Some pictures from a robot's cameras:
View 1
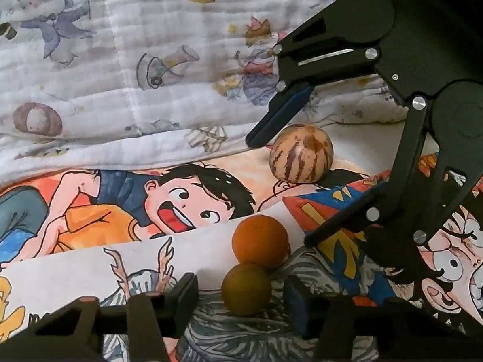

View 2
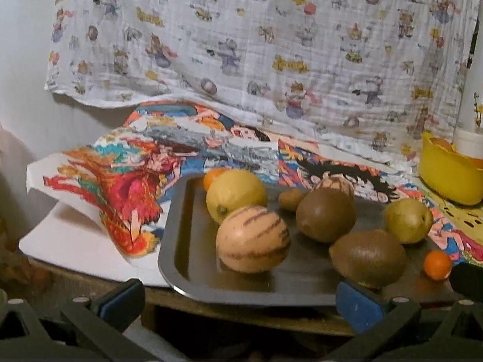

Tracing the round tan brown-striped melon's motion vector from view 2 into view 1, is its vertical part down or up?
up
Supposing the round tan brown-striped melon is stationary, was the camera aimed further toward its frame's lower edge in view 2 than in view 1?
no
